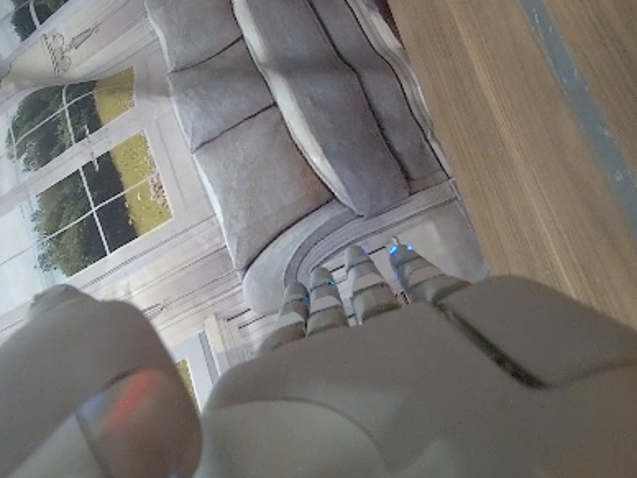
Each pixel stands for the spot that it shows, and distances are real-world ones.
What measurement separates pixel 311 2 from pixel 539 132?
0.484 metres

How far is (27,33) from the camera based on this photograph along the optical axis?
2.368ft

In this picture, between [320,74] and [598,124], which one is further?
[320,74]

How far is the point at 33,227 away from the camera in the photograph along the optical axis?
583mm

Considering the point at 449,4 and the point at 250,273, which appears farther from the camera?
the point at 250,273

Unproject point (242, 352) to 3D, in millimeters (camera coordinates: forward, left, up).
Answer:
(498, 109, -144)

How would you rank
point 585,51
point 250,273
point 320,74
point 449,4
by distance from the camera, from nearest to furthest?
point 585,51, point 449,4, point 250,273, point 320,74

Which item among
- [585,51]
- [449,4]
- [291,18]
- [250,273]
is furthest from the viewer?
[291,18]

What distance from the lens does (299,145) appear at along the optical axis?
53.3cm

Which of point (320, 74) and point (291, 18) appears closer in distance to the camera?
point (320, 74)

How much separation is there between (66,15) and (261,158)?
1.905ft

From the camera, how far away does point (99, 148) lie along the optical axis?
1.906ft

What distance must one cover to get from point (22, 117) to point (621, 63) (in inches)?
33.33

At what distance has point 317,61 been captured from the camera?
589mm

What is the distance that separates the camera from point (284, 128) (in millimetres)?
542

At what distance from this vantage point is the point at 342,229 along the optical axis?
0.512 m

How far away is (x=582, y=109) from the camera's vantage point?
0.238 meters

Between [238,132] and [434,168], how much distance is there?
0.287 metres

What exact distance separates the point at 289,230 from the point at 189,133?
0.222 metres

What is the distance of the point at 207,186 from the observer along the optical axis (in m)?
0.548

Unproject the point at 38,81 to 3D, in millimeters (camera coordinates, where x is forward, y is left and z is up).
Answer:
(669, 574, 298)

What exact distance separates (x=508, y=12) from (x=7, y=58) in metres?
0.957

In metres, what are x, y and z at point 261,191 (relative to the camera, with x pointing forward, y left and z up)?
(0.536, 0.087, 0.065)
